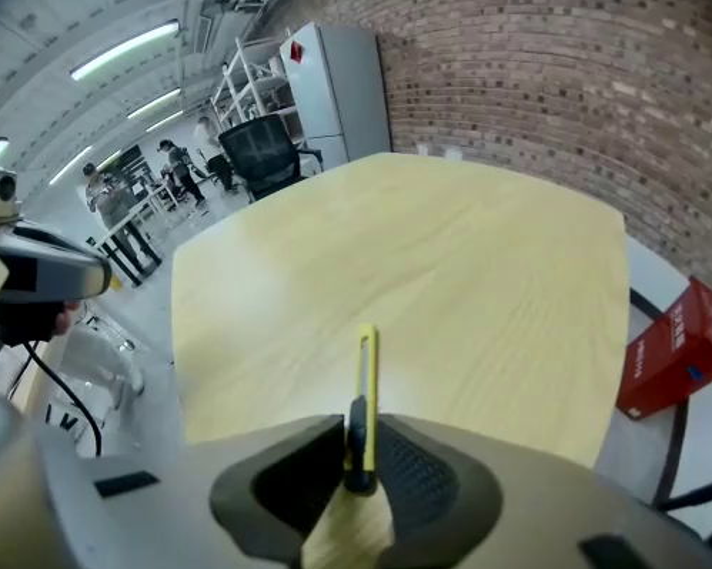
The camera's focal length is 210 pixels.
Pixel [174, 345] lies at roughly 7 inches from the camera.
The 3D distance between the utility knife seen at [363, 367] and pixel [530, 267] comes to 7 inches.
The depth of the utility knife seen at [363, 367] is 5 inches.
